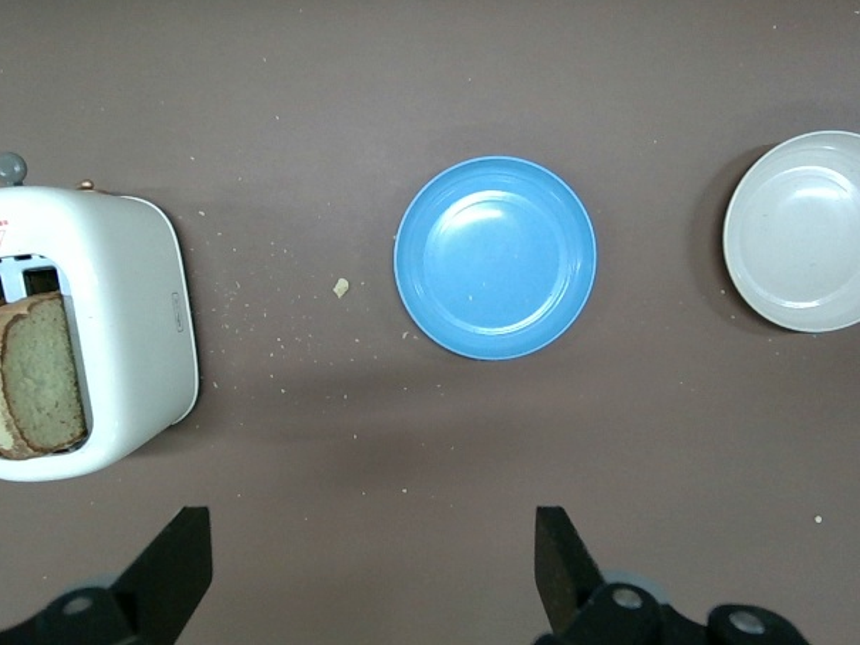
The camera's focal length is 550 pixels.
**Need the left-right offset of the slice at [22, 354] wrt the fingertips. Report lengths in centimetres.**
Left: 24.5 centimetres.

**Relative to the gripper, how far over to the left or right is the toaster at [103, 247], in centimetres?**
Left: 22.2 centimetres.

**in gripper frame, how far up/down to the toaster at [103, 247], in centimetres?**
Up: 8.7 centimetres.

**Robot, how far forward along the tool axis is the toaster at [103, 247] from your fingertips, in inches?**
About 10.1 inches.

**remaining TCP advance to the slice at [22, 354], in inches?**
About 7.7 inches.

